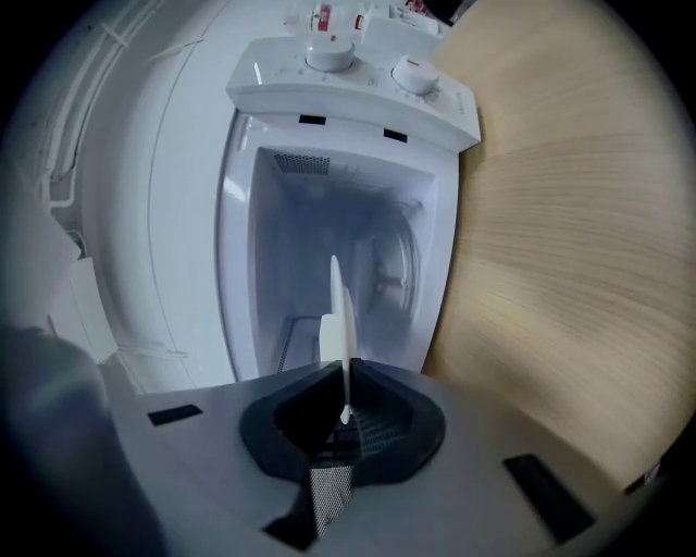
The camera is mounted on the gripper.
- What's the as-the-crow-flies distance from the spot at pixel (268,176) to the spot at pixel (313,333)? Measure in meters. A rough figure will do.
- 0.33 metres
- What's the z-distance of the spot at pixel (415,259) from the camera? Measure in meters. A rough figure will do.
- 0.19 metres
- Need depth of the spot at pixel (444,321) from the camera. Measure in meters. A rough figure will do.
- 0.19 metres
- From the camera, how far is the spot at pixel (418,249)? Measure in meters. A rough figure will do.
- 0.19 metres
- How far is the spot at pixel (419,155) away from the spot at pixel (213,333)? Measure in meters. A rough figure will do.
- 0.28 metres
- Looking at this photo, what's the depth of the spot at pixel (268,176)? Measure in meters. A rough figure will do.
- 0.15 metres
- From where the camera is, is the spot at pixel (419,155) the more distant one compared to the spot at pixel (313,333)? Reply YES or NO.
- NO
